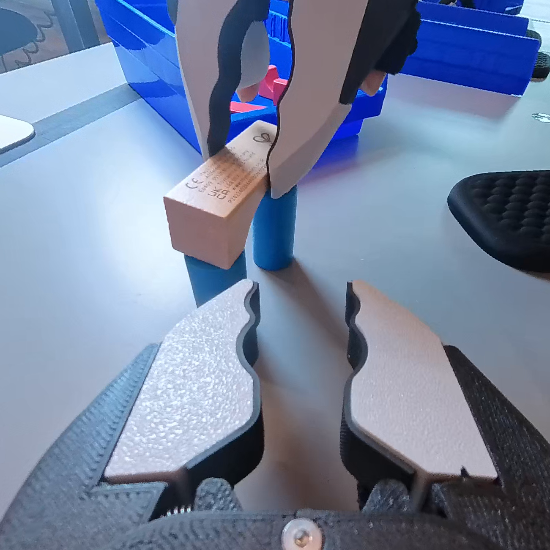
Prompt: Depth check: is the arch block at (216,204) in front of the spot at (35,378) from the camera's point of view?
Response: yes

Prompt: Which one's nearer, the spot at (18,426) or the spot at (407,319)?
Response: the spot at (407,319)

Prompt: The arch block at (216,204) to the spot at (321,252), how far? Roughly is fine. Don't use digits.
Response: one hundred thirty-three millimetres

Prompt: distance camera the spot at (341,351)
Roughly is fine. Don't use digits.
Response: two hundred one millimetres

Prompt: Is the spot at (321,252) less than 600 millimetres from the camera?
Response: yes

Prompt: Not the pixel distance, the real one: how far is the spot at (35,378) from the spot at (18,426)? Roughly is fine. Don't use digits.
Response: twenty-six millimetres

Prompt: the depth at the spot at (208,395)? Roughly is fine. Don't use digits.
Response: seventy-seven millimetres

